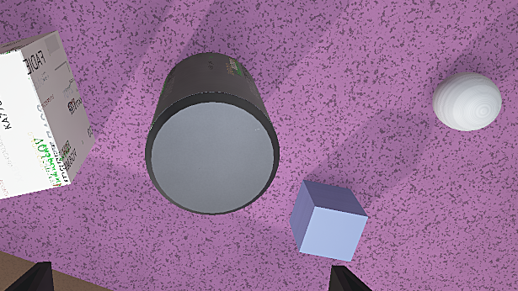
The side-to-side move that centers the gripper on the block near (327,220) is 3.9 inches to the right.
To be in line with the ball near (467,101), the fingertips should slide 7.3 inches to the right.
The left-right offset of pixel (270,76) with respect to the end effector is 2.3 inches to the right.
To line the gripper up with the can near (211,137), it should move 0.4 inches to the right and 0.3 inches up.
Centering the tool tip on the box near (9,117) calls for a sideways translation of 4.5 inches to the left.
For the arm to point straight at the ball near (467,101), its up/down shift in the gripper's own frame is 0.2 inches up.
